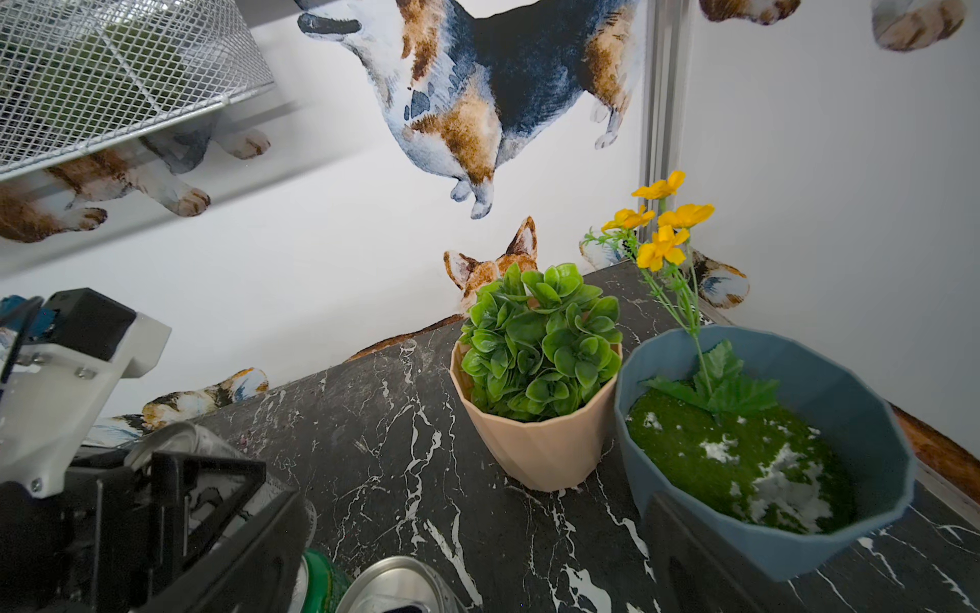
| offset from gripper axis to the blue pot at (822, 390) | 22 cm right and 5 cm down. |
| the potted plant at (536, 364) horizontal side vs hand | Right. |
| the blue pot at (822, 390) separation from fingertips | 25 cm. |
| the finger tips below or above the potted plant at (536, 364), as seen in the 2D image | Below. |
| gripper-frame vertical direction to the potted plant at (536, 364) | Down. |
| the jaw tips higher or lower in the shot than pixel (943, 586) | Higher. |
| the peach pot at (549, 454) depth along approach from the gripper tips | 12 cm. |
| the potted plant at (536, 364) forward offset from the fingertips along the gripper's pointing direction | 14 cm. |
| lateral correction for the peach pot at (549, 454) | Right. |
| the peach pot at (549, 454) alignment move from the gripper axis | 5 cm right and 11 cm down. |
